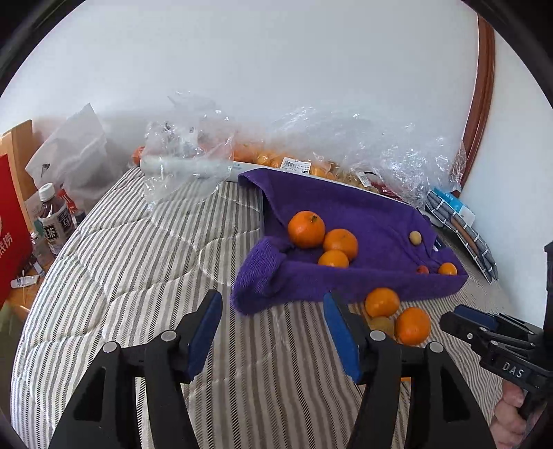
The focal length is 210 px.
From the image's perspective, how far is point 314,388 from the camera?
127mm

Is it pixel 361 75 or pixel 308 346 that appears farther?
pixel 361 75

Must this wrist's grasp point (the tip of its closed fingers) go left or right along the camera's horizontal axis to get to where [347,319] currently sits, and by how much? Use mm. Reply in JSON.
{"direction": "right", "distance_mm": 33}

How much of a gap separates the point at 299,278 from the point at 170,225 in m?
0.16

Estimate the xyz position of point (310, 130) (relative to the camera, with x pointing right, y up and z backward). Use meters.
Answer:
(0.082, 0.242, -0.423)

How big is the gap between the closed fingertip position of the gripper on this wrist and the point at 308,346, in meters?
0.07

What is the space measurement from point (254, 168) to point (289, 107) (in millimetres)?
196

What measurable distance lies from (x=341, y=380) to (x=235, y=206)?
250 millimetres

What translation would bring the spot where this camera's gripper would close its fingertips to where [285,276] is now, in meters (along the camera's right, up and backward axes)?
(0.010, 0.004, -0.042)

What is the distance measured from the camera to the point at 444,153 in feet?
1.09

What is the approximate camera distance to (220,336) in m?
0.15

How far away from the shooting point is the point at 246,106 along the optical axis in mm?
399

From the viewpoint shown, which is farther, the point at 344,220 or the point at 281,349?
the point at 344,220

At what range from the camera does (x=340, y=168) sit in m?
0.43

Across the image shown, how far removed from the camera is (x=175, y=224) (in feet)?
0.78

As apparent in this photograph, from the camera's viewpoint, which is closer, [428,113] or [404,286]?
[404,286]

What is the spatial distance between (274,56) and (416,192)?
0.44 m

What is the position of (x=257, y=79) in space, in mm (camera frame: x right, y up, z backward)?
(-35, 351, -368)

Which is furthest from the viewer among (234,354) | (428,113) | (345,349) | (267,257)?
(428,113)

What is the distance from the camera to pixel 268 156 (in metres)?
0.41

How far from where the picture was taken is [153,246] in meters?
0.20

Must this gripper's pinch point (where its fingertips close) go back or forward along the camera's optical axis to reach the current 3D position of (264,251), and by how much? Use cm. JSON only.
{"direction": "forward", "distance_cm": 4.1}

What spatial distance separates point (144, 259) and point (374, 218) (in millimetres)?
354

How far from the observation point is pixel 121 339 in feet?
0.39

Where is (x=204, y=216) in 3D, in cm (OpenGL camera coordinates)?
(-8.8, 2.9, -25.9)

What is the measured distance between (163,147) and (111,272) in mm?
188

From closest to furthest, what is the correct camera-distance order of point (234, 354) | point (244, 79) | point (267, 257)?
point (234, 354) → point (267, 257) → point (244, 79)
